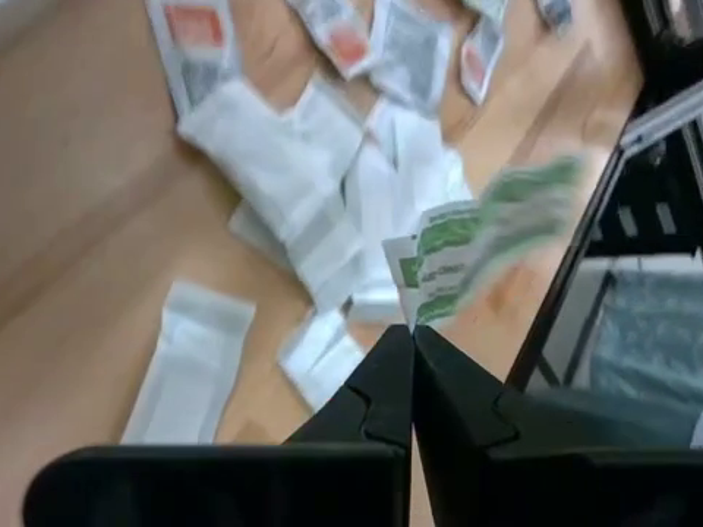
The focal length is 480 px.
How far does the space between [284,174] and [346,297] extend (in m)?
0.060

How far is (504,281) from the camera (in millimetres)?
301

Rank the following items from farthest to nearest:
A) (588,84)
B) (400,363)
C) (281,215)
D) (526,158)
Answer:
(588,84) > (526,158) > (281,215) > (400,363)

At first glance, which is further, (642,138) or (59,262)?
(642,138)

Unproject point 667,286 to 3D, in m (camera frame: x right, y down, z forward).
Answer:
(1.485, 0.107, 2.170)

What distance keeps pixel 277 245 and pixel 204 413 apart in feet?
0.225

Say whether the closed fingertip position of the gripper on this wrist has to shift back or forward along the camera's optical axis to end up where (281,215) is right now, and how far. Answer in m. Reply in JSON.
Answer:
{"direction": "forward", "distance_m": 0.077}

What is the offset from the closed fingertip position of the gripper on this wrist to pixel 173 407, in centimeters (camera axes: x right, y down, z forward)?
(-7.4, 2.9, 5.3)

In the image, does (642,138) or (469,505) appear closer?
(469,505)

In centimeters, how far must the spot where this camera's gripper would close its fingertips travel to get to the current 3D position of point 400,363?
2.7

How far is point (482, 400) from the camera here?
0.223ft

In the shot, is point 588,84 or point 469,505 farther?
point 588,84

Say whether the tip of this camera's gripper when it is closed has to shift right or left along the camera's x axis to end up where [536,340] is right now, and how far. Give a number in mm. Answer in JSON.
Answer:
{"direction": "right", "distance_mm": 114}

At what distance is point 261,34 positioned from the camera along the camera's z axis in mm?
193

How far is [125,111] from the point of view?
0.159m

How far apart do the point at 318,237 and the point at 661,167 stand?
0.521 m

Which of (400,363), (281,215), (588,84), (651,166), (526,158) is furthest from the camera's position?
(651,166)

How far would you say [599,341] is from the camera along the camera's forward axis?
212.2 centimetres

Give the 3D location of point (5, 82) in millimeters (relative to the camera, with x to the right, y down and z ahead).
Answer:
(-100, -52, 139)

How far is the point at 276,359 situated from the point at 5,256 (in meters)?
0.097

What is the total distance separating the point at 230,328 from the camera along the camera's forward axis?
179 mm

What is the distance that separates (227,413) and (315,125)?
12.3 centimetres

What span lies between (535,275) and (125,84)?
272 millimetres

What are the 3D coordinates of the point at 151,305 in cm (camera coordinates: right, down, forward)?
(-6.8, 1.4, 16.2)

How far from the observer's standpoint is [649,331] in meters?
2.031

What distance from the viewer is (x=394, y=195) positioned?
23.4 centimetres

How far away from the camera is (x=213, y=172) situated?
17.8 centimetres
